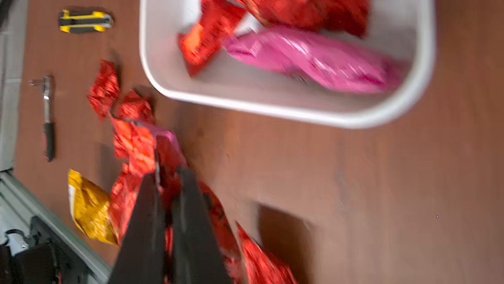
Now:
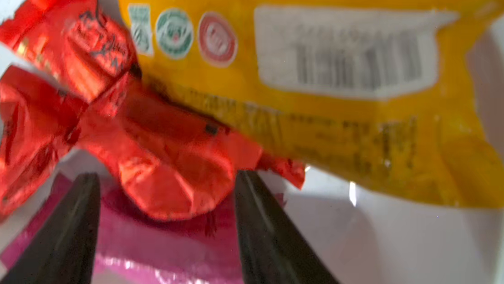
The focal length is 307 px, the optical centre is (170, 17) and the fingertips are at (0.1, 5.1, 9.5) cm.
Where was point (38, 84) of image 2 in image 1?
out of view
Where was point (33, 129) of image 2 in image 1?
[214, 11]
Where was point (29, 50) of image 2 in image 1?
out of view
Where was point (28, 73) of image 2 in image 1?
out of view
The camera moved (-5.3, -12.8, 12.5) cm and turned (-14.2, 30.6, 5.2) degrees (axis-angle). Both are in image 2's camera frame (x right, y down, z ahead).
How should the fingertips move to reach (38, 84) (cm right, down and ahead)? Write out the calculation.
In image 1: out of view, so can't triangulate
Estimated depth ≈ 16.3 cm
Right of the camera ≈ -7.0 cm
Down from the camera ≈ 3.3 cm
Offset = (right, down, depth) − fingertips = (-7.0, 3.3, 16.3) − (0.1, 5.1, 9.5) = (-7.1, -1.8, 6.8) cm
Would closing now pinch that exact spot? no
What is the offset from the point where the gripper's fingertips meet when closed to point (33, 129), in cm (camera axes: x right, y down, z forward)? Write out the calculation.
In image 1: (214, 11)
Lens distortion: small
With the camera's turn undone = (214, 11) rotated by (14.2, -30.6, -5.2) degrees = (36, -69)
Disparity in y = -69 − 129 = -198 px
Pixels from centre = -69 − 17 = -86 px
Depth = (focal length × move down − pixels from centre × move ahead) / disparity = (307 × (-12.8) − (-86) × 12.5) / (-198) = (-3929.6 − (-1075)) / (-198) = -2854.6 / (-198) = 14.4 cm
Right of the camera ≈ -6.4 cm
Down from the camera ≈ 4.9 cm
Offset = (right, down, depth) − fingertips = (-6.4, 4.9, 14.4) − (0.1, 5.1, 9.5) = (-6.5, -0.2, 4.9) cm
Would closing now pinch that exact spot? no
